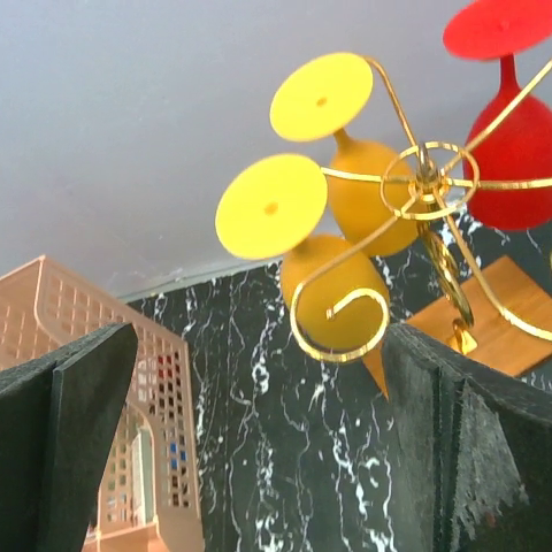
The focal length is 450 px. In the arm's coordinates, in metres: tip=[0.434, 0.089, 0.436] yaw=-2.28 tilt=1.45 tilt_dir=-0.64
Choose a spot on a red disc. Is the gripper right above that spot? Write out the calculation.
Red disc: pixel (491, 29)
Spot straight below the gripper: (441, 482)
Offset right in the picture ≈ 0.122 m
Offset up in the picture ≈ 0.222 m
Picture right, in the arm's axes = (cos(yaw), sin(yaw)) = (cos(-2.28), sin(-2.28)) = (-0.651, -0.759)
Picture up, in the arm's axes = (-sin(yaw), cos(yaw)) = (0.759, -0.651)
Move = offset right × picture right + offset up × picture up = 0.122 × (-0.651, -0.759) + 0.222 × (0.759, -0.651) = (0.089, -0.237) m
Goal = tip + move = (0.434, 0.089) + (0.089, -0.237) = (0.523, -0.148) m
Length of the move = √(0.089² + (-0.237)²) = 0.253 m
Lined up (within 0.02 m)? 0.253 ≥ 0.02, so no
